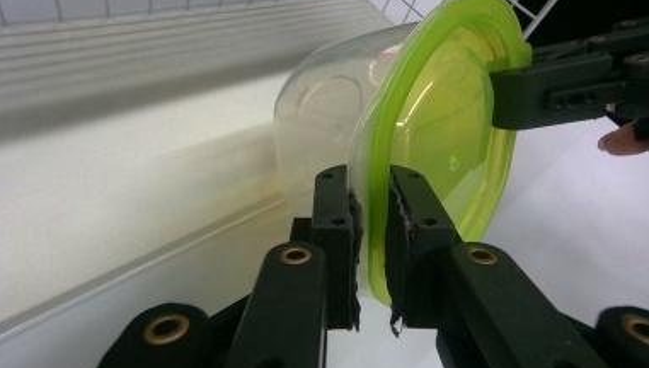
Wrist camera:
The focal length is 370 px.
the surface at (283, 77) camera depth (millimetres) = 249
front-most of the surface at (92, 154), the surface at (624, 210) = surface at (92, 154)
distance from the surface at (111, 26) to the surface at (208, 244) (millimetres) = 151
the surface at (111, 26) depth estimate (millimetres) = 226
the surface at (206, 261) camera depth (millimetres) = 177
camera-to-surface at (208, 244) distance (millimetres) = 182
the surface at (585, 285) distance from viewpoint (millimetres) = 247
